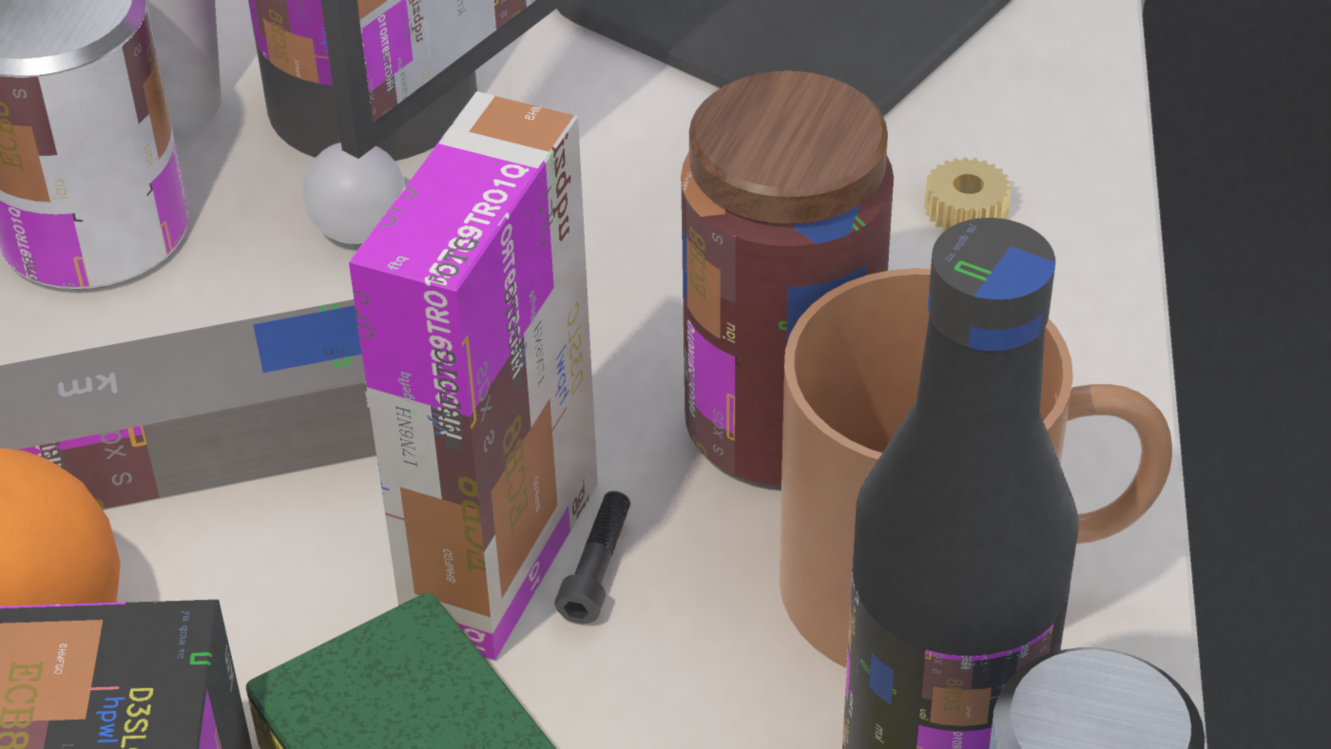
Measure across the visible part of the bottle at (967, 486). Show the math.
True size ≈ 5.4 cm
Edge pixels: (865, 480), (1070, 492)
Size in the image = √((1070 − 865)² + (492 − 480)²) = 205 px
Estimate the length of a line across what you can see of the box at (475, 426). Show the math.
True size ≈ 18.2 cm
Edge pixels: (459, 114), (488, 658)
Size in the image = √((488 − 459)² + (658 − 114)²) = 545 px
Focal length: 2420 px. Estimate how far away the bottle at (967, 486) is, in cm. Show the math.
Depth = focal length × true size / size in the image = 2420 × 5.4 / 205 = 63.7 cm
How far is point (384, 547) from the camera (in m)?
0.832
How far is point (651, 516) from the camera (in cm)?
84.0
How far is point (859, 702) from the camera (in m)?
0.689
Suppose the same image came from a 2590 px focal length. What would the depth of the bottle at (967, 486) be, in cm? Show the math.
Depth = focal length × true size / size in the image = 2590 × 5.4 / 205 = 68.2 cm
